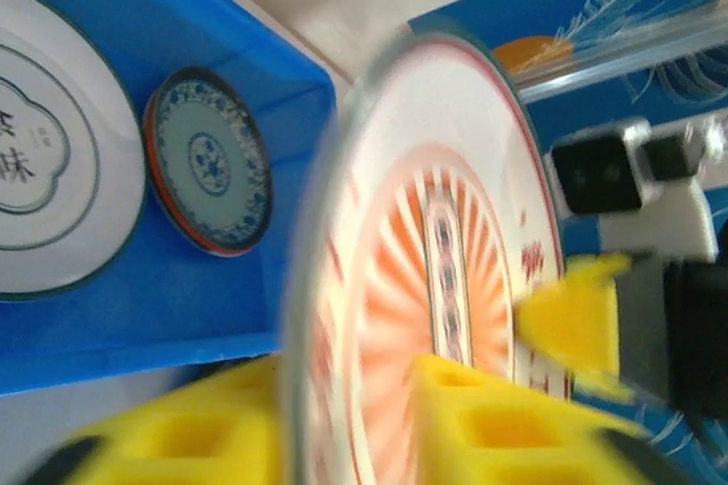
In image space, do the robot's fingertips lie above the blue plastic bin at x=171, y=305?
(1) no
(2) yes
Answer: (1) no
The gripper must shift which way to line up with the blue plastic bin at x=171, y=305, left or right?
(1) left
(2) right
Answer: (1) left
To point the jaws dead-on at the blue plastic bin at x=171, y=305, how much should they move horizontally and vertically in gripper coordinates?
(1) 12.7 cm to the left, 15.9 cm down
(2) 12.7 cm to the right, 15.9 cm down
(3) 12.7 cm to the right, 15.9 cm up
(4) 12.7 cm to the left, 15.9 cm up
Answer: (1) 12.7 cm to the left, 15.9 cm down
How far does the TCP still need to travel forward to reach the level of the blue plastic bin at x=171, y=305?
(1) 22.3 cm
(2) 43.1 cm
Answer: (1) 22.3 cm
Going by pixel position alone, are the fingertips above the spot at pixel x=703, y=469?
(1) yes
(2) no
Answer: (1) yes
